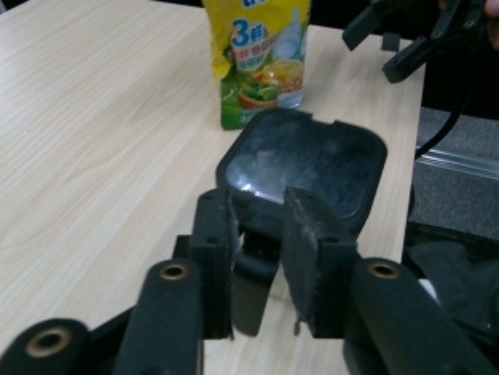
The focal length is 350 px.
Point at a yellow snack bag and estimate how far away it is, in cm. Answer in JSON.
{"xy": [259, 27], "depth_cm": 26.7}
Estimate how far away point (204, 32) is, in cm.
46.7
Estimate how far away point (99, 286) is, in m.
0.23
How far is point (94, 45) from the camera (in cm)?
44.8
